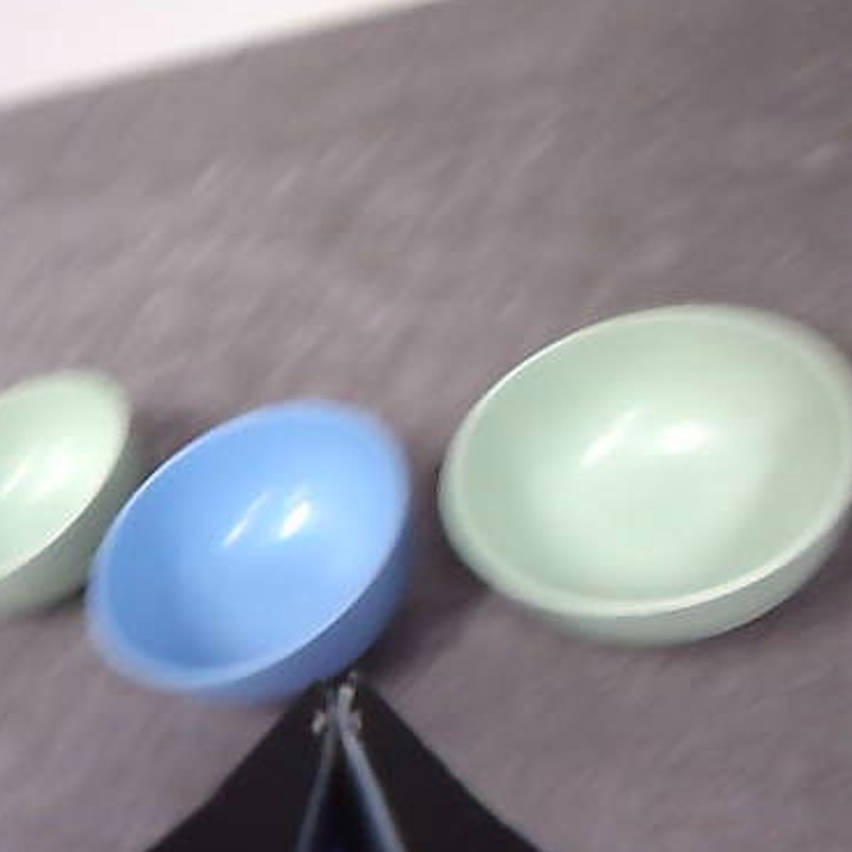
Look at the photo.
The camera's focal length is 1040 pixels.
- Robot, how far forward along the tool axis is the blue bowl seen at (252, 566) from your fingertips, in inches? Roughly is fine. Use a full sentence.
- For the fingertips to be even with the blue bowl seen at (252, 566), the arm must advance 12 in.
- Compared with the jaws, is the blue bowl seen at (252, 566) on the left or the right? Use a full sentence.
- With the gripper as reference, the blue bowl seen at (252, 566) sits to the left.
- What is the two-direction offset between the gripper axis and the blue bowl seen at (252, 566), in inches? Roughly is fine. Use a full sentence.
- Aligning the claw with the blue bowl seen at (252, 566) in the tool frame takes 1 in left and 5 in down.
